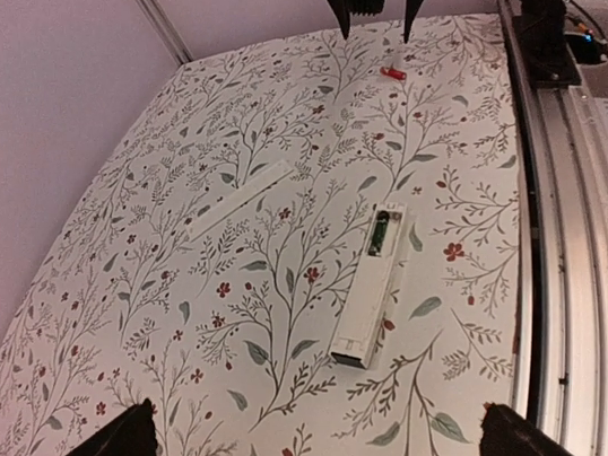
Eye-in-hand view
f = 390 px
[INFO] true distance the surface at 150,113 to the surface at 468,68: 60.6 cm.
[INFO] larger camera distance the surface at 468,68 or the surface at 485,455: The surface at 468,68.
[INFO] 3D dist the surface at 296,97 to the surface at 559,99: 36.6 cm.
